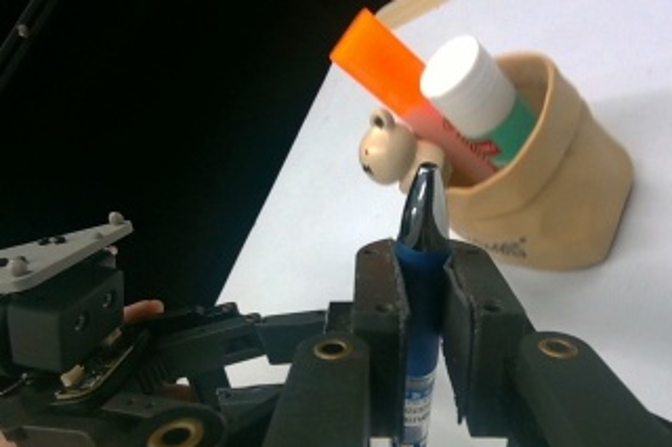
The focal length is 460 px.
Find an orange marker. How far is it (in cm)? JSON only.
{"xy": [370, 53], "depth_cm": 18.4}
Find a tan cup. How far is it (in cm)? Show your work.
Location: (540, 215)
Opposite edges: (513, 261), (575, 91)
Size in the image = sqrt((575 - 513)^2 + (261 - 91)^2) = 181 px
True size: about 7.4 cm
Distance from the camera = focal length * true size / size in the image = 460 * 7.4 / 181 = 18.8 cm
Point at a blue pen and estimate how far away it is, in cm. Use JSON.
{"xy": [423, 250], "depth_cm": 9.3}
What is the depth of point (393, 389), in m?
0.074
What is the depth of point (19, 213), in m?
0.930
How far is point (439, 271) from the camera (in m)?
0.095
